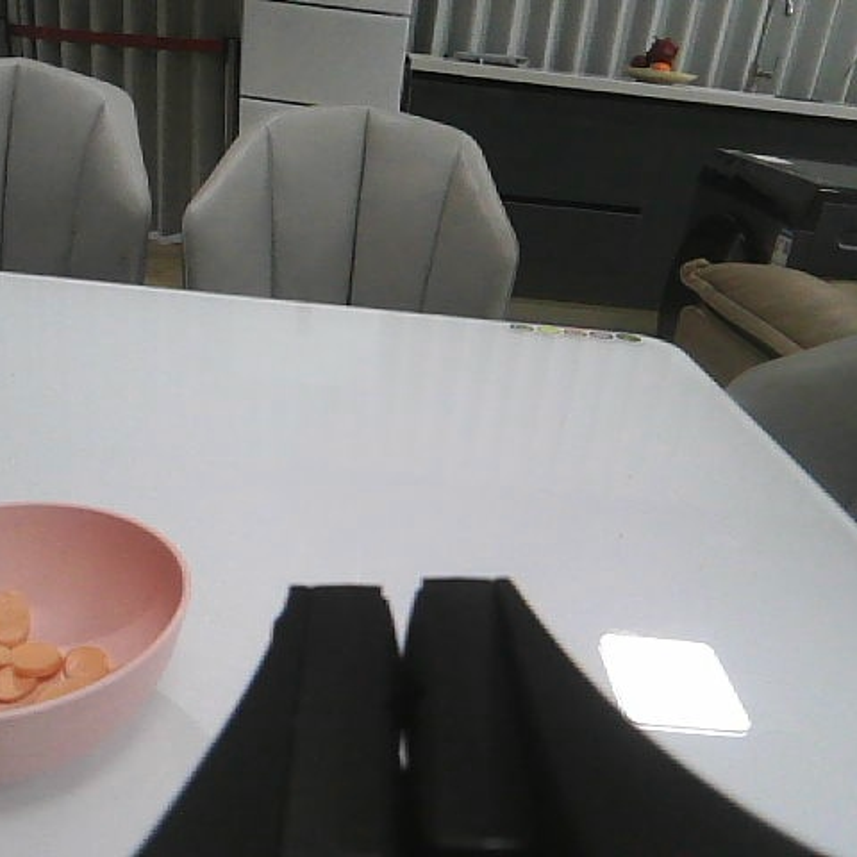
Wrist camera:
the bowl near 102,579 less than 7 inches from the end effector fingertips
Yes or no? -> no
